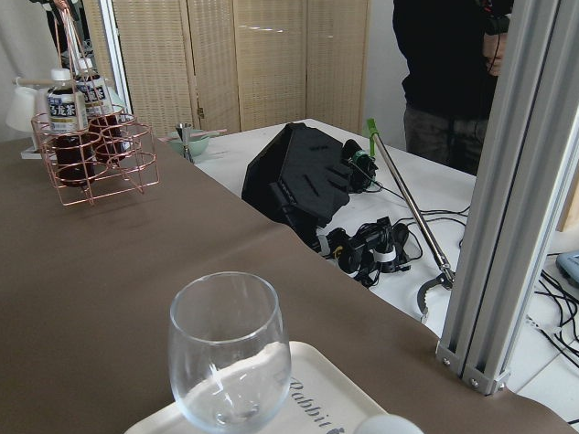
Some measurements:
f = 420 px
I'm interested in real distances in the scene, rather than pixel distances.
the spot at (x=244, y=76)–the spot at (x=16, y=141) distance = 121 cm
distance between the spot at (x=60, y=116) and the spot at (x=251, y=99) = 151 cm
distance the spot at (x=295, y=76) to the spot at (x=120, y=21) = 94 cm
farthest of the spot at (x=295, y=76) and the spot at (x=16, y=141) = The spot at (x=295, y=76)
